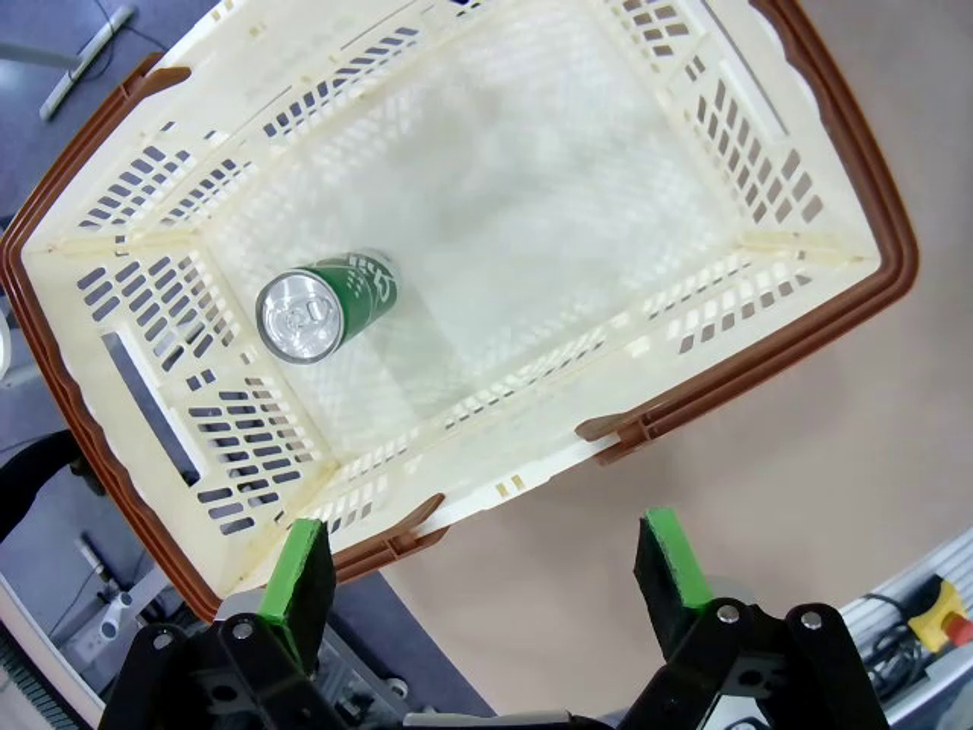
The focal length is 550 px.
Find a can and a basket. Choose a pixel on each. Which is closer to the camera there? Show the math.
Can: at (323, 303), depth: about 27.5 cm
Basket: at (630, 201), depth: about 36.5 cm
Comparison: 27.5 < 36.5
Answer: can
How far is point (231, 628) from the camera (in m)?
0.090
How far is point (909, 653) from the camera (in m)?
0.562
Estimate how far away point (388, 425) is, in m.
0.432
